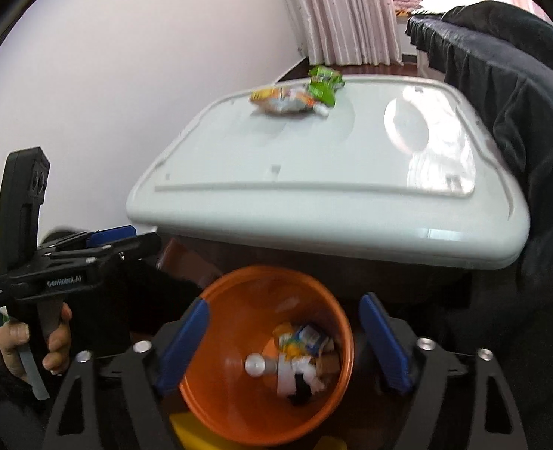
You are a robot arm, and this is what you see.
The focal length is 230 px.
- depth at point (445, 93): 0.327 meters
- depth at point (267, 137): 0.368 meters
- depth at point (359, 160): 0.268 meters
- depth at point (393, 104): 0.335 meters
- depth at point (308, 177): 0.274 meters
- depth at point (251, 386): 0.385 meters
